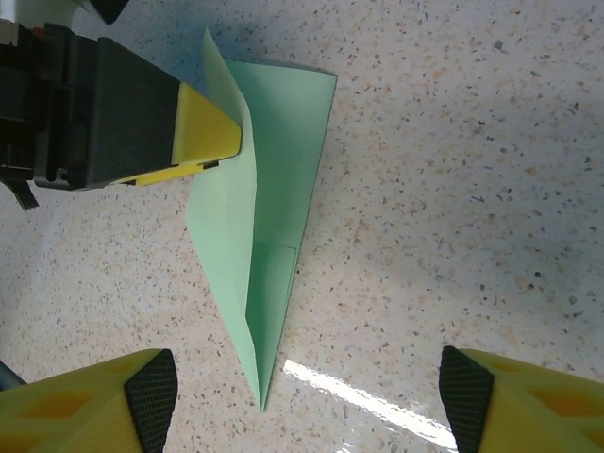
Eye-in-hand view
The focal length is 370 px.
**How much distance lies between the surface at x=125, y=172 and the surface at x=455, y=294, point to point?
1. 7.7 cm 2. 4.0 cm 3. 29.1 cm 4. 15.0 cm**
4.

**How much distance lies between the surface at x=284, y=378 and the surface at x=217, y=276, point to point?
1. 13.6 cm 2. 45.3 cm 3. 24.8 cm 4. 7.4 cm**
4.

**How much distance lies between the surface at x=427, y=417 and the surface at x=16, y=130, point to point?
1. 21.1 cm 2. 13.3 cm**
1.

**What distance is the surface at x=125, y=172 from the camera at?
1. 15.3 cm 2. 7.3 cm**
1.

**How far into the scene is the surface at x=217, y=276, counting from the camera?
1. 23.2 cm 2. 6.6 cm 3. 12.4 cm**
1.

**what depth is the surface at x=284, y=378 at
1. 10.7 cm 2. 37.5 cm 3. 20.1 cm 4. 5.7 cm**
3.

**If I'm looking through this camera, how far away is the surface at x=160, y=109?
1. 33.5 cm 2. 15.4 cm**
2.

